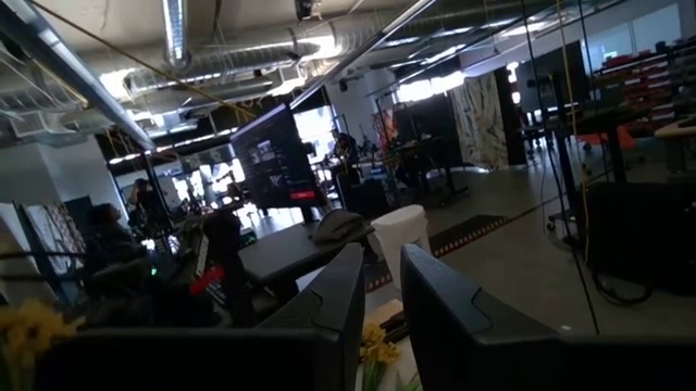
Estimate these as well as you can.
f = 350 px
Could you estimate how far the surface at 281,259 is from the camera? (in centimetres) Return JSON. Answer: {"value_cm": 125.2}
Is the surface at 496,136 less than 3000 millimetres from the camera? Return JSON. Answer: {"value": false}
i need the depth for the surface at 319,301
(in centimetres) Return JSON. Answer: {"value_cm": 6.9}
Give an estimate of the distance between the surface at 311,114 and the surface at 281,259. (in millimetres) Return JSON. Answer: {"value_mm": 4063}
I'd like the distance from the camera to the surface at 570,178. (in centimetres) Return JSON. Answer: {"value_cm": 286.5}
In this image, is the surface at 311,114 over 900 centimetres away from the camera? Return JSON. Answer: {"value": false}
